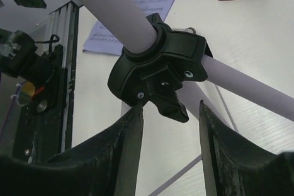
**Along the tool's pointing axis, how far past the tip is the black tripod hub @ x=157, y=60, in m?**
0.012 metres

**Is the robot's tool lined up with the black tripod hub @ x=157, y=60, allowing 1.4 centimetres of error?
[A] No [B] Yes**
[A] No

